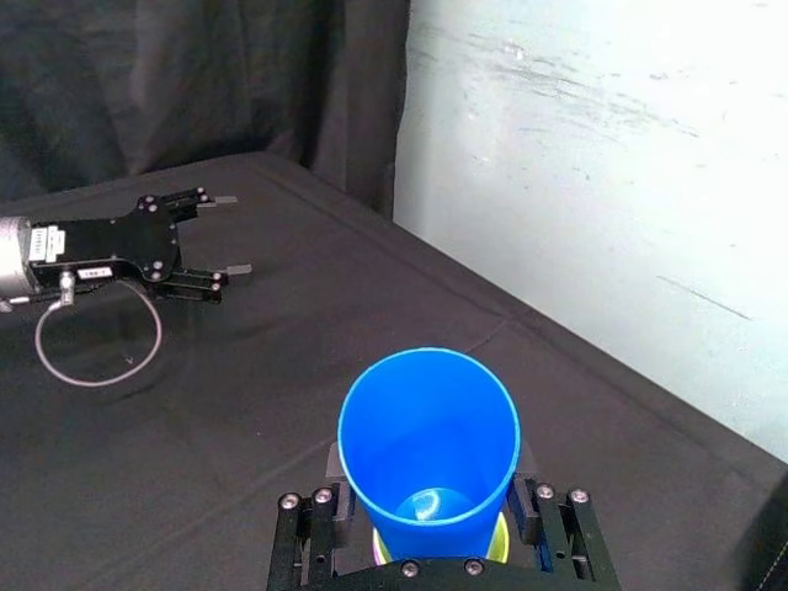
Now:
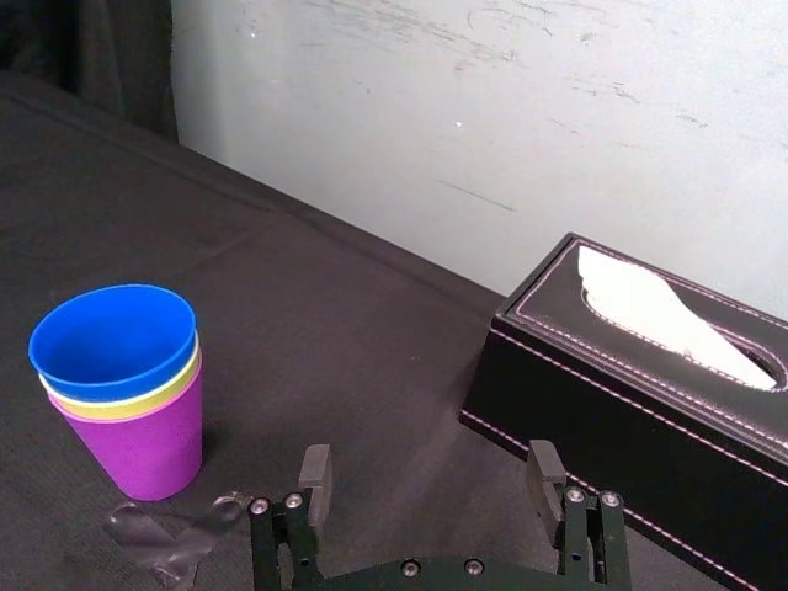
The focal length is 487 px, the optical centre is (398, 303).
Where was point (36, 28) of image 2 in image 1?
[293, 118]
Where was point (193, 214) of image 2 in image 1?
[427, 313]
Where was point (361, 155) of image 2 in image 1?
[569, 238]
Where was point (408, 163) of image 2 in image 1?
[623, 253]
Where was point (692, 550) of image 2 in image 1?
out of view
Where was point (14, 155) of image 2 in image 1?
[277, 240]
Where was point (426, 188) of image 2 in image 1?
[641, 281]
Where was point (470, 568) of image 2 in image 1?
on the gripper
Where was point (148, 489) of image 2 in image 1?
out of view
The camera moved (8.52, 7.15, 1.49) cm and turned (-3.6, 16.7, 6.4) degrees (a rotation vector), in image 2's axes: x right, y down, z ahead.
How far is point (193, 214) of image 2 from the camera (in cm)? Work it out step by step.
Same point in image 1: (427, 313)
Lens distortion: small
Without the rotation = (427, 313) rotated by (3.6, -16.7, -6.4) degrees = (282, 287)
Disparity in x = 282 - 193 = 89 px
Pixels from centre = 282 - 398 = -116 px
Depth = (focal length × move right - pixels from centre × move ahead) / disparity = (487 × 8.52 - (-116) × 1.49) / 89 = (4149.24 - (-172.84)) / 89 = 4322.08 / 89 = 48.6 cm
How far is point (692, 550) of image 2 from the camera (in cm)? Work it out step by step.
Same point in image 1: out of view, so can't triangulate
Depth by eye ≈ 26.2 cm
